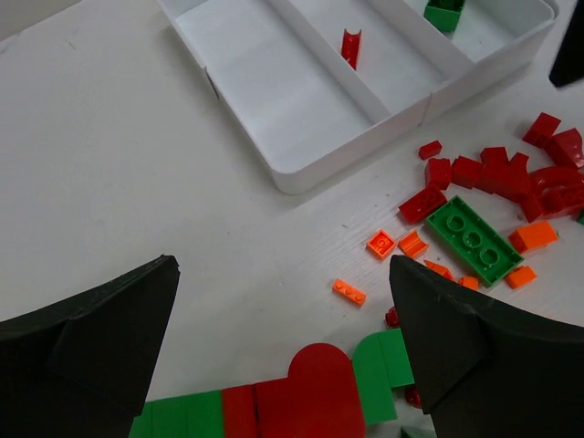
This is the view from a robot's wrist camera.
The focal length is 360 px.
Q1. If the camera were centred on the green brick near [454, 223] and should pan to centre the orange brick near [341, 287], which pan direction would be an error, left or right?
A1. right

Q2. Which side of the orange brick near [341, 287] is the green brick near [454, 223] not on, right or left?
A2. left

